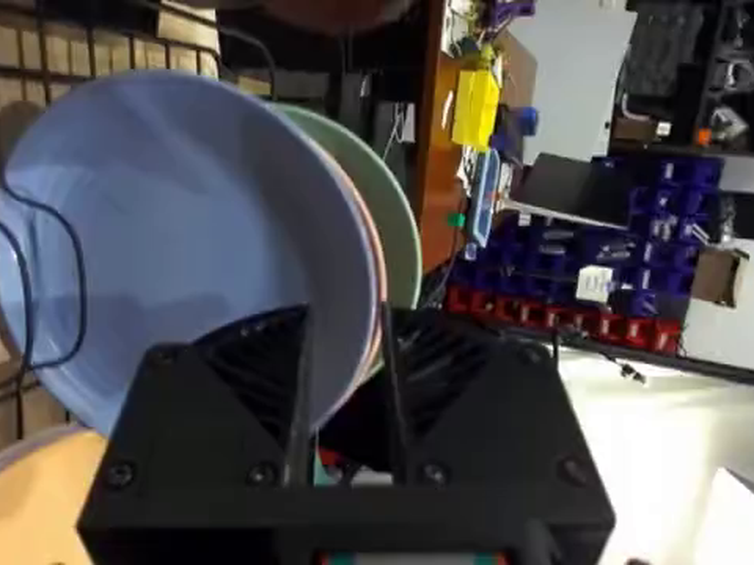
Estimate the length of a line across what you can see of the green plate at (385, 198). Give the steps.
Real size ≈ 10.5 cm
Edges: (318, 113), (420, 284)
Apparent size = √((420 - 318)² + (284 - 113)²) = 199 px
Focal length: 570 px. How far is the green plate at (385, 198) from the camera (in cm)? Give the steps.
Distance = focal length · real size / apparent size = 570 · 10.5 / 199 = 30.1 cm
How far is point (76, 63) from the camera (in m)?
0.290
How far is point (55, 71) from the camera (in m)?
0.279
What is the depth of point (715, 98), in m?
3.506
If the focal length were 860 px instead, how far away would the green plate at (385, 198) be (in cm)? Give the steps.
Distance = focal length · real size / apparent size = 860 · 10.5 / 199 = 45.4 cm
